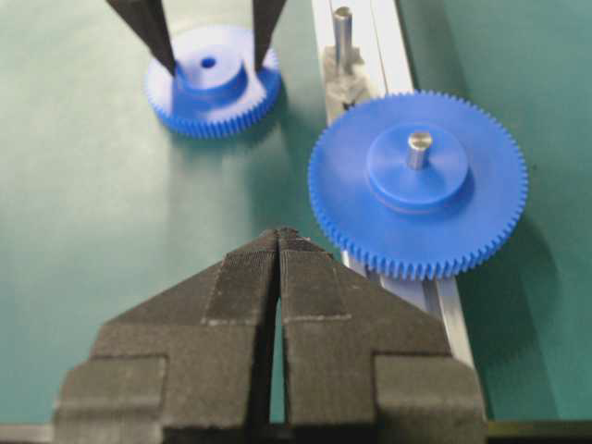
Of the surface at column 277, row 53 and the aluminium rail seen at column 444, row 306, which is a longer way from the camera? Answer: The surface at column 277, row 53
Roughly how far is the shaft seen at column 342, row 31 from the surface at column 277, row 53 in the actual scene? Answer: 3.7 inches
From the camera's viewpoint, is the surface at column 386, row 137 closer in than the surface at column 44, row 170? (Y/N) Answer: Y
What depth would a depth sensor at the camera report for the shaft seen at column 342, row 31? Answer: 14.9 inches
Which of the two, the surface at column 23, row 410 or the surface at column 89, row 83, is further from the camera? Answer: The surface at column 89, row 83
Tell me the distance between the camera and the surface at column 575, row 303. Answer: 13.5 inches
